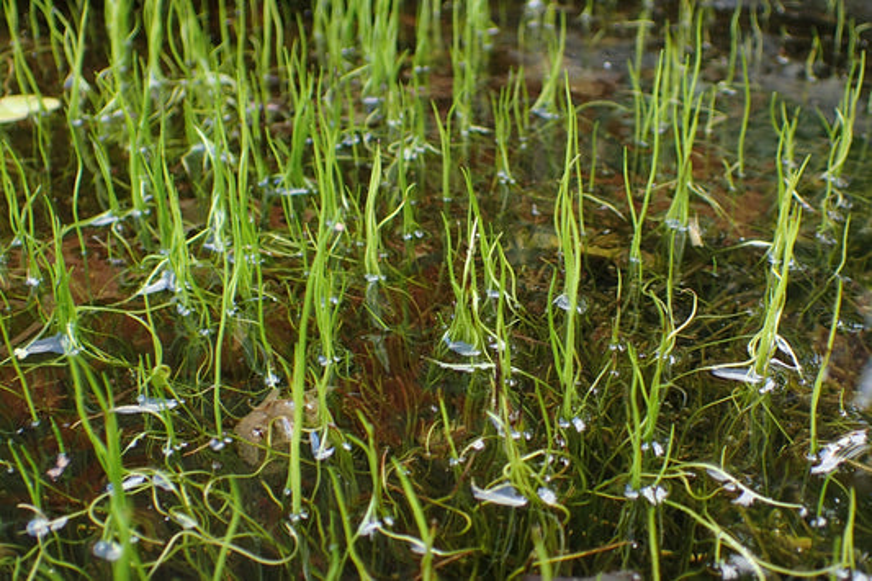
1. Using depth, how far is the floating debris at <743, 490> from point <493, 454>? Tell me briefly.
5.9 centimetres
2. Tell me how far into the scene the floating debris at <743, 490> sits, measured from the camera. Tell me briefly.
Approximately 30.1 centimetres.
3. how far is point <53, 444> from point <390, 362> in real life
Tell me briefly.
I get 8.7 centimetres.
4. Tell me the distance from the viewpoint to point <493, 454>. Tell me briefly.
Looks like 30.9 centimetres.
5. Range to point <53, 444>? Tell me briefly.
Point <53, 444> sits about 31.2 centimetres away.
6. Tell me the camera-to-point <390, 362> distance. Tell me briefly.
It's roughly 34.2 centimetres from the lens.
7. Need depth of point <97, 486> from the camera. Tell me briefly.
Its depth is about 30.0 centimetres.
